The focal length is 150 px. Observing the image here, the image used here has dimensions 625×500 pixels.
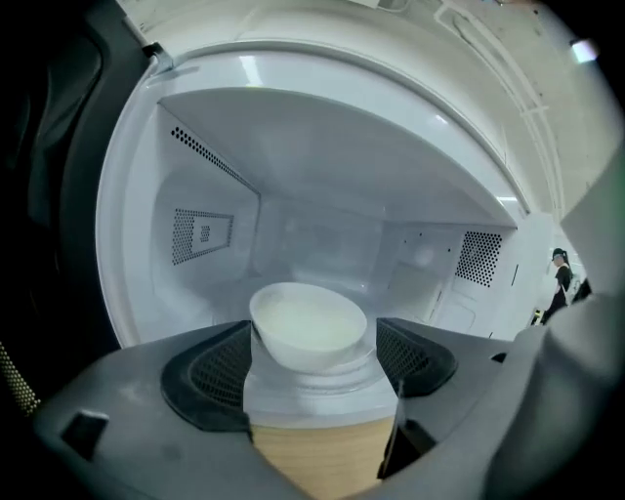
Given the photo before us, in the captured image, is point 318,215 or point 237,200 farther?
point 318,215

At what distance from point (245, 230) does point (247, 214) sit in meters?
0.033

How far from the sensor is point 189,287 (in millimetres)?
141

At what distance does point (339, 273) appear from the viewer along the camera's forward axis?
0.349 m

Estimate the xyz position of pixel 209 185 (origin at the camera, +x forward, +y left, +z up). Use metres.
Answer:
(0.130, 0.111, 0.068)

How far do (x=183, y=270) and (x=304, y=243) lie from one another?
237 mm

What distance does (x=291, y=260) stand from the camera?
33.2cm

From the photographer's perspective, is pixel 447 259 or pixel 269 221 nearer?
pixel 447 259

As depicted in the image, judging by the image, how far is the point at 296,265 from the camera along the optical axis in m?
0.335

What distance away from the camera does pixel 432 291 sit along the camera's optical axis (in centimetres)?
17.4

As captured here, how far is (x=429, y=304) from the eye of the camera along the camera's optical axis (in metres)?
0.174

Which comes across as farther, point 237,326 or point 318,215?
point 318,215

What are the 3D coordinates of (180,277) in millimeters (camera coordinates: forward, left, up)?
(123, 142, -30)

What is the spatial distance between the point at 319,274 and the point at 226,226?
0.225 metres

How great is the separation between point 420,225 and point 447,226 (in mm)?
55

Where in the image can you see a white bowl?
(310, 327)

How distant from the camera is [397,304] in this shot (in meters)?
0.241

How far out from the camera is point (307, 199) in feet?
0.949
